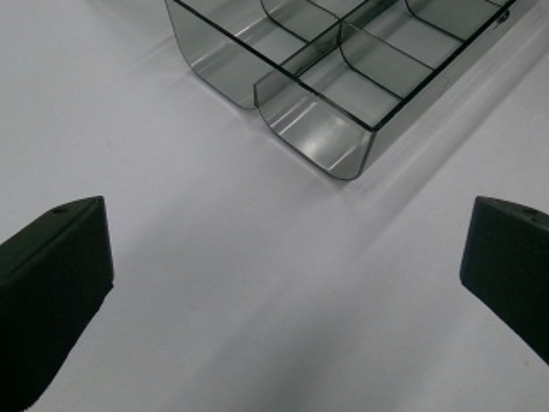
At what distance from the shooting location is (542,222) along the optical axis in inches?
2.92

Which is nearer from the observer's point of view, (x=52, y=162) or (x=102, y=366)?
(x=102, y=366)

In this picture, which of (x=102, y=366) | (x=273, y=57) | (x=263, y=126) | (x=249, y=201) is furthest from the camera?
(x=273, y=57)

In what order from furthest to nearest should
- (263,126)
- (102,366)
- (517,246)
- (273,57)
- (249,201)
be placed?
(273,57)
(263,126)
(249,201)
(102,366)
(517,246)

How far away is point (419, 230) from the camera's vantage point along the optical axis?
16.1 centimetres

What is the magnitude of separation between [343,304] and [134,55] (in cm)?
18.1

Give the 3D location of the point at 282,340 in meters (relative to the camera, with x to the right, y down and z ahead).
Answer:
(0.003, 0.051, 0.141)

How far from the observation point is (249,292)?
5.89 inches

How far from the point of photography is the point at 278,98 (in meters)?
0.165

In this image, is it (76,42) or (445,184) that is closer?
(445,184)

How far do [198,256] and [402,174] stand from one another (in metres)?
0.100

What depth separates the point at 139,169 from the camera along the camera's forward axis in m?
0.178

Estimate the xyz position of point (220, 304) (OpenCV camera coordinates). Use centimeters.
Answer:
(-2.2, 3.9, 14.7)

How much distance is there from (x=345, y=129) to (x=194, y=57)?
102 mm

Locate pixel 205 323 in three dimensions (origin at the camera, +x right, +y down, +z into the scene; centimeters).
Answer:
(-2.7, 4.6, 14.4)

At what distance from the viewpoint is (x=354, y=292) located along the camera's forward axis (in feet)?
0.489

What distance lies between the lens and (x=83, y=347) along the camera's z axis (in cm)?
14.0

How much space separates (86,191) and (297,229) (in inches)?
3.98

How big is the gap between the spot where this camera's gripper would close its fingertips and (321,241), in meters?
0.049

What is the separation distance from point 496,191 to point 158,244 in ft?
0.496

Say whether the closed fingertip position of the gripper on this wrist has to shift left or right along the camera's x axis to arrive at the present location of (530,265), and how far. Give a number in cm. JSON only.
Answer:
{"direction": "right", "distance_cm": 4.5}

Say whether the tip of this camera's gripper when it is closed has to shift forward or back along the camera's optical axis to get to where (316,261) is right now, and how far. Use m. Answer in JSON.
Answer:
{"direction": "forward", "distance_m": 0.041}

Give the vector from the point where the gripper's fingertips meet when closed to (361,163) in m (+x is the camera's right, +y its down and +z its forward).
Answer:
(0.030, -0.024, 0.037)

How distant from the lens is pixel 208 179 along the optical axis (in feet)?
0.573

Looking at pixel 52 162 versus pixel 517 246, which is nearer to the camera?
pixel 517 246

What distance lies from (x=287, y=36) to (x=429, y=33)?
0.268ft

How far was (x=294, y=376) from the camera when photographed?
135 mm
